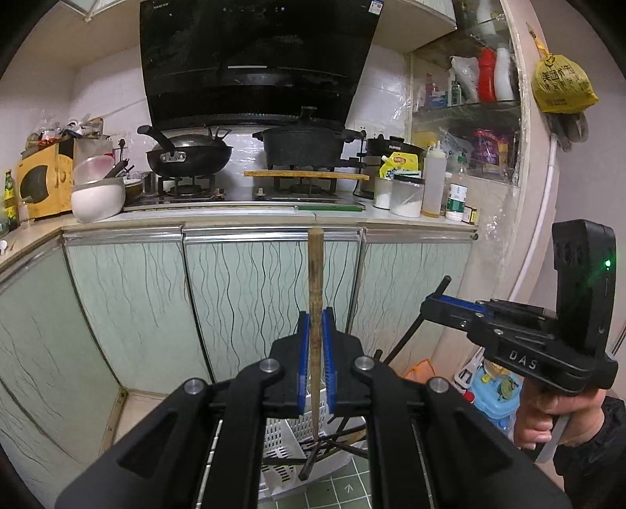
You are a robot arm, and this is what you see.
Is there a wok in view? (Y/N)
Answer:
Y
